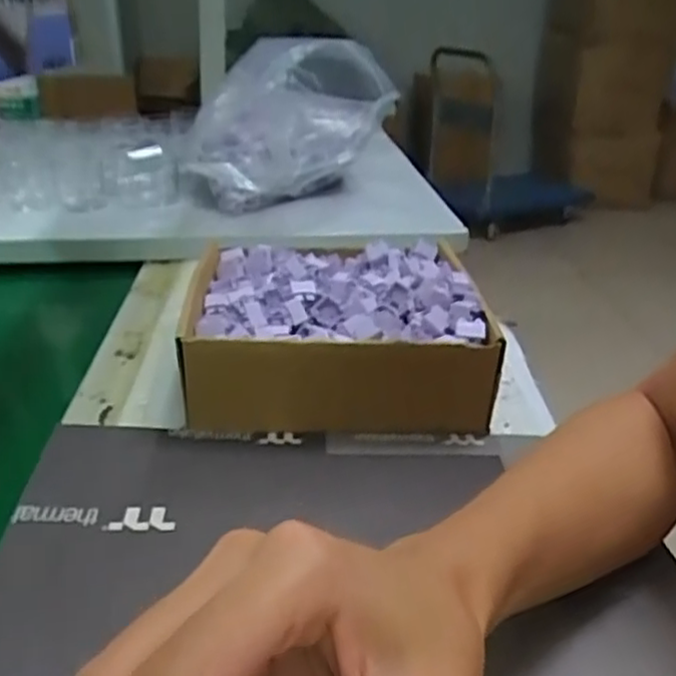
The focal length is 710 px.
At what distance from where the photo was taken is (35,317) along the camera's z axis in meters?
0.841

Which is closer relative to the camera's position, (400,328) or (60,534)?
(60,534)

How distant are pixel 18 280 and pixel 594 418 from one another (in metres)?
0.616

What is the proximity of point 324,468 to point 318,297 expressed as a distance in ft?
0.516

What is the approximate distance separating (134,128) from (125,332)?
477 mm

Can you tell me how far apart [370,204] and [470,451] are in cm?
67.9

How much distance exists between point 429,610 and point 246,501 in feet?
0.711

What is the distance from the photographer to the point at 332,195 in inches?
38.32

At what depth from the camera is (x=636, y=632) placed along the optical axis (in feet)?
1.084

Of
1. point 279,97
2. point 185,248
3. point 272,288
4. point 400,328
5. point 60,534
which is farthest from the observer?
point 279,97

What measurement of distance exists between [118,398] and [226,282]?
4.79 inches

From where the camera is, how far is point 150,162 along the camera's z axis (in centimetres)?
92.6

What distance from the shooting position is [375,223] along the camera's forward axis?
111.3 centimetres

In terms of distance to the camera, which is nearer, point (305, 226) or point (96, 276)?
point (96, 276)

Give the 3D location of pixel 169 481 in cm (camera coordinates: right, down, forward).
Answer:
(-9.7, 8.2, 40.8)

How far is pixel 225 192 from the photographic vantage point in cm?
83.4

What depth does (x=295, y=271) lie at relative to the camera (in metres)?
0.568

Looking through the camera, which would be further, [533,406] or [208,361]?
[533,406]

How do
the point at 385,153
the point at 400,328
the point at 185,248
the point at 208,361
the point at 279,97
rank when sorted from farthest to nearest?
the point at 385,153
the point at 279,97
the point at 185,248
the point at 400,328
the point at 208,361

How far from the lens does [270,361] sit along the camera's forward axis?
433 mm

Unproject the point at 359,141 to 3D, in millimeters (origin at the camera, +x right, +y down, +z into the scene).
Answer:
(25, -232, 842)

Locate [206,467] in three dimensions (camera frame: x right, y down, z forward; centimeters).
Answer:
(-7.8, 7.7, 42.2)

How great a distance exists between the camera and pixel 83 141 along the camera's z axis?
36.78 inches
